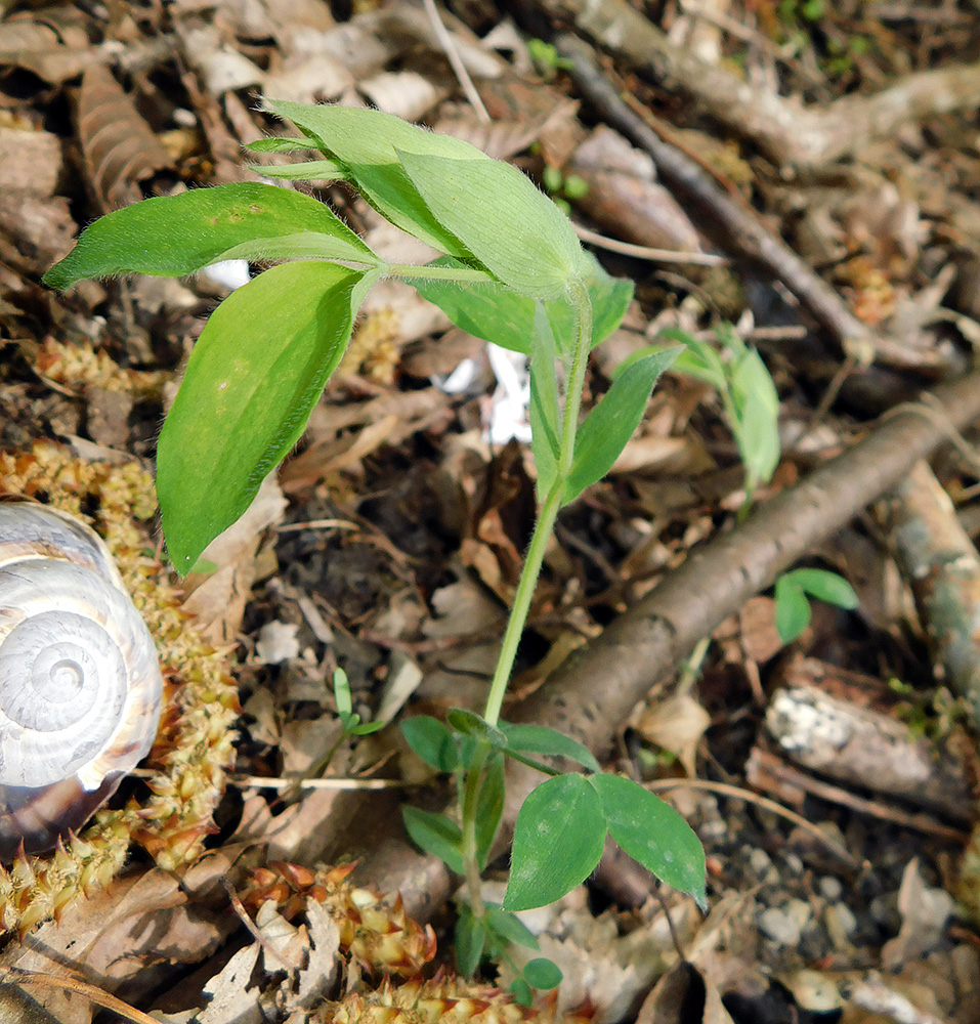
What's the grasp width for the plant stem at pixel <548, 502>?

0.1 in

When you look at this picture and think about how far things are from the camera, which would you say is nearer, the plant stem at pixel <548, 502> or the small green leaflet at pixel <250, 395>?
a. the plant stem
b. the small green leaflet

b

